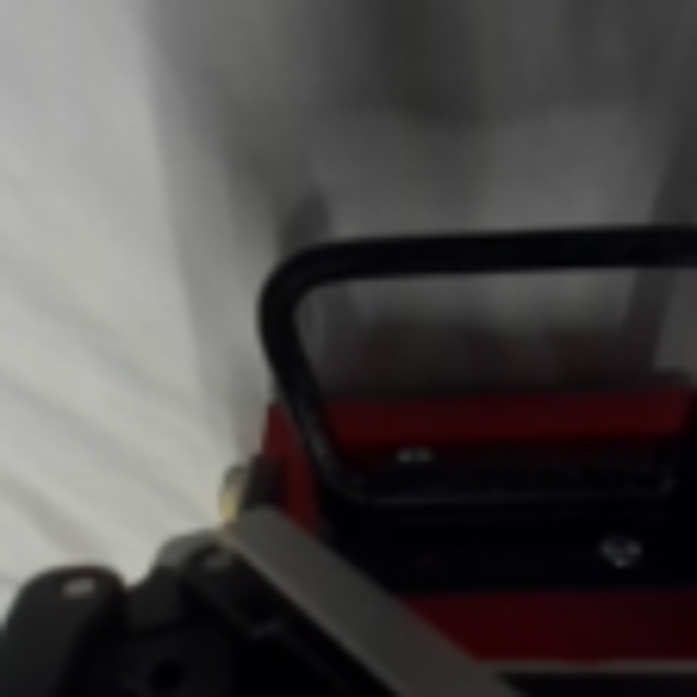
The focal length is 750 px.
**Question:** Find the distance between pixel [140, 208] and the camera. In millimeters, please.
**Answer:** 177 millimeters

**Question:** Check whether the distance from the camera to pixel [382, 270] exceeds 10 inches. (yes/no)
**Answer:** No

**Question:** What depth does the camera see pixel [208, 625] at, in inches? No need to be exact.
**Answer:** 4 inches

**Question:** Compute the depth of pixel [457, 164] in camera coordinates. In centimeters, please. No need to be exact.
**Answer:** 17 centimeters

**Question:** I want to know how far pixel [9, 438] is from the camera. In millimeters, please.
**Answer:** 217 millimeters

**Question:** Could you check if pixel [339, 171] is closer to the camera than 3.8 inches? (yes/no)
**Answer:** No

